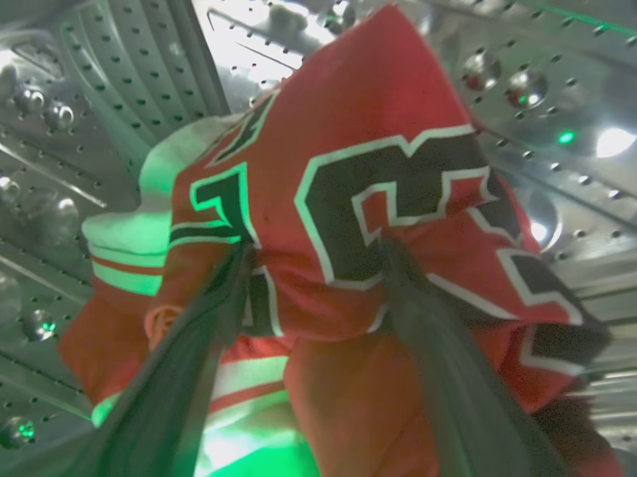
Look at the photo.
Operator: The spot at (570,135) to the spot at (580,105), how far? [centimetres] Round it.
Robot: about 2 centimetres
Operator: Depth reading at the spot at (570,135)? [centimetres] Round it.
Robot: about 20 centimetres
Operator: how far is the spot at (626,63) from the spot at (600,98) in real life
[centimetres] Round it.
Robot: about 2 centimetres
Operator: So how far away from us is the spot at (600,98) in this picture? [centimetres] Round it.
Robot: about 19 centimetres
